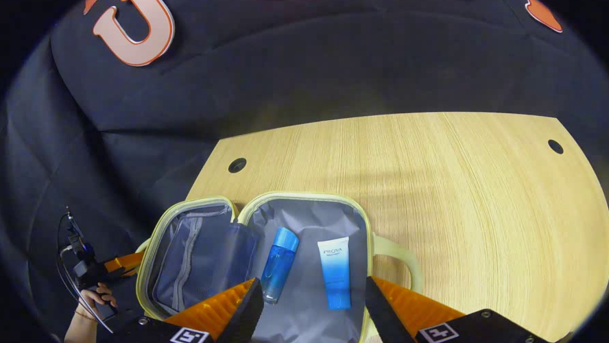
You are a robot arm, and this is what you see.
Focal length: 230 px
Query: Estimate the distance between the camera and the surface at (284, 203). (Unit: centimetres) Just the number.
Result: 36.7
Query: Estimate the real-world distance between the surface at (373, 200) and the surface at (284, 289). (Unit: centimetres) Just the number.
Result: 23.4
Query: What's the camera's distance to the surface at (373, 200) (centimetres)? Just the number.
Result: 38.4
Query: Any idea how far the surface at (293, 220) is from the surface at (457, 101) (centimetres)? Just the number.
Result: 47.8
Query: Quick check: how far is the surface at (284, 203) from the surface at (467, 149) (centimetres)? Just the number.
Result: 40.6
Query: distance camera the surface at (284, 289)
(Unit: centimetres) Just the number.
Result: 30.3
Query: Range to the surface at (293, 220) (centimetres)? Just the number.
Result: 38.0
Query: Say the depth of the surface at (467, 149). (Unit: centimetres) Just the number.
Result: 38.2
